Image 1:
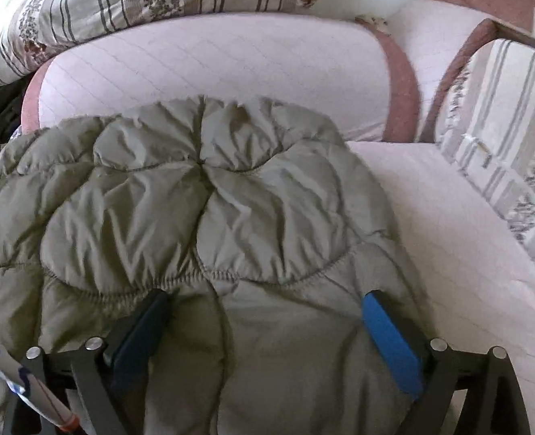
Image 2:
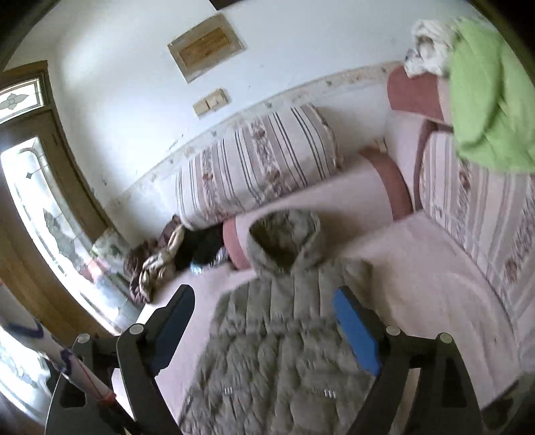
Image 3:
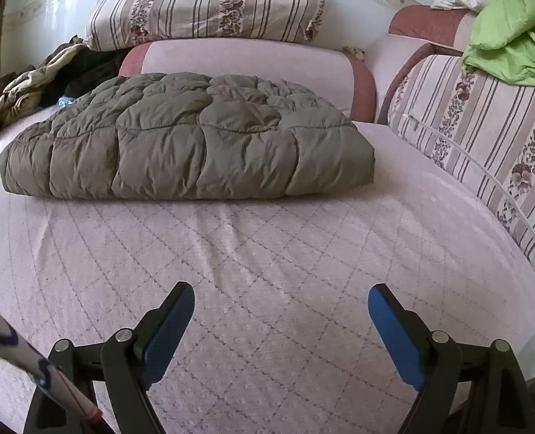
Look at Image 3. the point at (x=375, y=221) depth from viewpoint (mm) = 293
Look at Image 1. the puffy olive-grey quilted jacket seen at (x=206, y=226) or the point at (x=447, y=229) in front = puffy olive-grey quilted jacket seen at (x=206, y=226)
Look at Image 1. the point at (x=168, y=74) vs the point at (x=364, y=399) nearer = point at (x=364, y=399)
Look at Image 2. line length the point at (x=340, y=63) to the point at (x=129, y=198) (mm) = 1473
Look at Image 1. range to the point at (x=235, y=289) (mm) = 115
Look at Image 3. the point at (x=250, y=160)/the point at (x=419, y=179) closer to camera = point at (x=250, y=160)
